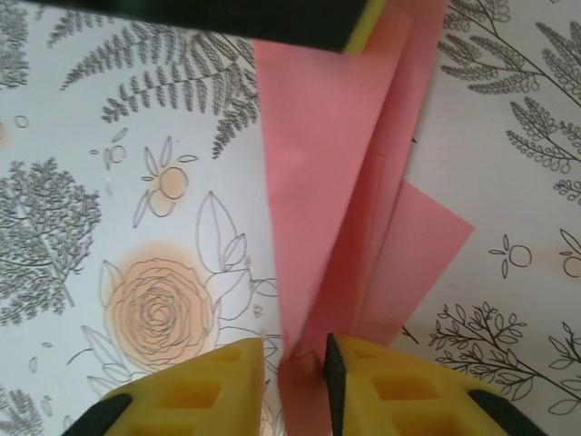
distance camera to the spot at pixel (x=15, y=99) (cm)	13.5
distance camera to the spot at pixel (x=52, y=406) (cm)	12.6
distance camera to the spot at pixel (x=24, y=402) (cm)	12.9
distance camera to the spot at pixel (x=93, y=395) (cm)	12.2
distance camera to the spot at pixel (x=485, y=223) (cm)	9.6
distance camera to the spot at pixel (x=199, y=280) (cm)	11.5
